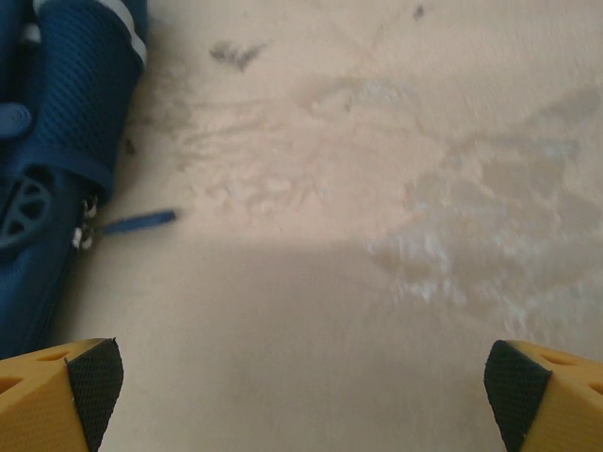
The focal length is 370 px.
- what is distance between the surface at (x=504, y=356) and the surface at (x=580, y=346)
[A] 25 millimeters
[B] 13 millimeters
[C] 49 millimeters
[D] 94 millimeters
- [C] 49 millimeters
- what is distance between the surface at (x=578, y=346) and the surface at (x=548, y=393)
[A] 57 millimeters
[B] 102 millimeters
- [A] 57 millimeters
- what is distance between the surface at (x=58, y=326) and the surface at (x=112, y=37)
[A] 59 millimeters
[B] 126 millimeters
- [B] 126 millimeters
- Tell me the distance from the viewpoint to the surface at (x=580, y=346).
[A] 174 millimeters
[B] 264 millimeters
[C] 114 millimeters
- [C] 114 millimeters
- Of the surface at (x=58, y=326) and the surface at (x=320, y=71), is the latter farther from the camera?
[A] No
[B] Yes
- [B] Yes
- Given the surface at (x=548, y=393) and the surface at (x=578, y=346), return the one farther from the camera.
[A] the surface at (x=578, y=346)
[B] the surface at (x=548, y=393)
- [A] the surface at (x=578, y=346)
